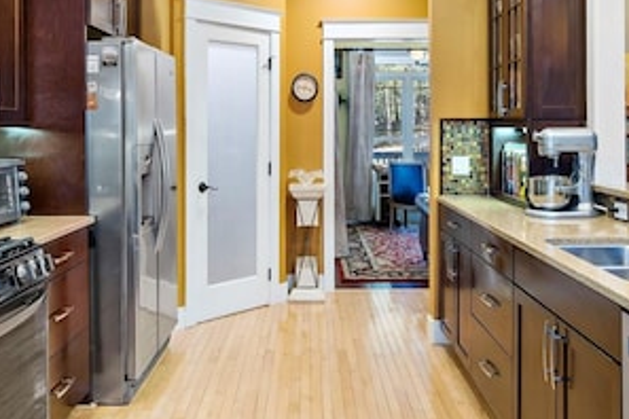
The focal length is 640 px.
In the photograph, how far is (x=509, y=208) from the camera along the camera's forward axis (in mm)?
3631

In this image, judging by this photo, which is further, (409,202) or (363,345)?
(409,202)

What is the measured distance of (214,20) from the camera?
4522 mm

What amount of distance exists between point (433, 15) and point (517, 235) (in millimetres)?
2056

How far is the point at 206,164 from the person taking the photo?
4.58 metres

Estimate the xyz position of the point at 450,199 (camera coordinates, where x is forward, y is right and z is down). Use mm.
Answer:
(3956, 830, -70)

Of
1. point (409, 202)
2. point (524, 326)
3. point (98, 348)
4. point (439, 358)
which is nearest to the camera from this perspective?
point (524, 326)

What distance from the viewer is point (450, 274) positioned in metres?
3.88

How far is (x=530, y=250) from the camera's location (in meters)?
2.44

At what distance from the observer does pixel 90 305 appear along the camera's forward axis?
325 centimetres

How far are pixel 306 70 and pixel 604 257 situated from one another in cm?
330

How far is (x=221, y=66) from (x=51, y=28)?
5.37 feet

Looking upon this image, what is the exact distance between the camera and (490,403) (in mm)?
3005

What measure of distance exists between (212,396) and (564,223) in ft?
6.45

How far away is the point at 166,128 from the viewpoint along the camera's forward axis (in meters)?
3.69

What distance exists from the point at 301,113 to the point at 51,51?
2.49m

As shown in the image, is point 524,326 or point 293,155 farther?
point 293,155

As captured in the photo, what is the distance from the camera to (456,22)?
13.8ft

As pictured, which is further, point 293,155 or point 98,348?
point 293,155

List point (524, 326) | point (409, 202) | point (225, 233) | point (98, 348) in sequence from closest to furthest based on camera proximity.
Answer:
point (524, 326), point (98, 348), point (225, 233), point (409, 202)

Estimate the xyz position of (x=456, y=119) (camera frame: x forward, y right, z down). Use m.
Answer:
(4.24, 0.94, -0.61)

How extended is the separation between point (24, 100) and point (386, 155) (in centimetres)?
621

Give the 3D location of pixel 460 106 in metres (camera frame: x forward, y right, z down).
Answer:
(4.23, 0.97, -0.69)
